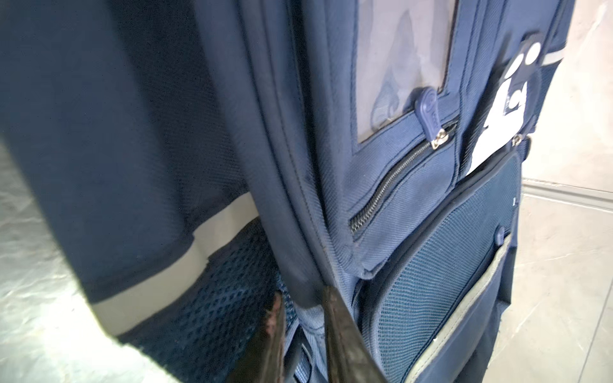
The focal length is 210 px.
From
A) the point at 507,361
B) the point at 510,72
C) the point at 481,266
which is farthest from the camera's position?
the point at 507,361

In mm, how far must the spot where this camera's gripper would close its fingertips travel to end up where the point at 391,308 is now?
63

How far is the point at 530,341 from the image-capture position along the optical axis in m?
0.538

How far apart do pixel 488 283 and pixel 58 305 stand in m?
0.308

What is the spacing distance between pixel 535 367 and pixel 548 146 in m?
0.499

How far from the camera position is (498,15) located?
11.5 centimetres

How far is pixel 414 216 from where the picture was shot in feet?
0.405

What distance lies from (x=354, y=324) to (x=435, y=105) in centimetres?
9.8

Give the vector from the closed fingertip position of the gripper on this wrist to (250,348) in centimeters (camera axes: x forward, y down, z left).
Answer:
(-2.9, -0.4, 1.6)

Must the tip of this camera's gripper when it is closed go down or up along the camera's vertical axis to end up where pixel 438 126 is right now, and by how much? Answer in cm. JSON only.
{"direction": "up", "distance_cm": 7.9}

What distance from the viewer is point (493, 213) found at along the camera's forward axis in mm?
198

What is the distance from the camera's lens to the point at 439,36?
0.319ft

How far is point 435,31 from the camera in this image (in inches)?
3.73

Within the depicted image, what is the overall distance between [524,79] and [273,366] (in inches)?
9.04

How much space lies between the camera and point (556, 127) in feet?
1.318

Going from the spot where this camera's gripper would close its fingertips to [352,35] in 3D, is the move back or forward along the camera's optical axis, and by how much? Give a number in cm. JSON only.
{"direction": "back", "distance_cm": 3.0}

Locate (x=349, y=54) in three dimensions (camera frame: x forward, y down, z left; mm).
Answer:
(65, -37, -13)

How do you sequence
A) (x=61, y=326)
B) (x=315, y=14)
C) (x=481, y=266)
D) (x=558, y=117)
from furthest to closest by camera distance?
(x=558, y=117), (x=481, y=266), (x=61, y=326), (x=315, y=14)

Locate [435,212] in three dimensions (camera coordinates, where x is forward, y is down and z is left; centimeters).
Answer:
(13.9, 1.8, -8.4)

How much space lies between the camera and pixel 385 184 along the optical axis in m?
0.101

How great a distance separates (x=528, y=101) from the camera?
0.583 ft

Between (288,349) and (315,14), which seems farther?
(288,349)

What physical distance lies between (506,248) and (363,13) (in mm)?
281

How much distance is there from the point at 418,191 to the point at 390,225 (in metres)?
0.026

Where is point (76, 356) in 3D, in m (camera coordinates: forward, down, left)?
(0.084, 0.063, 0.090)

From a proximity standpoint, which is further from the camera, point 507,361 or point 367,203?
point 507,361

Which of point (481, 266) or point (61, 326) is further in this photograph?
point (481, 266)
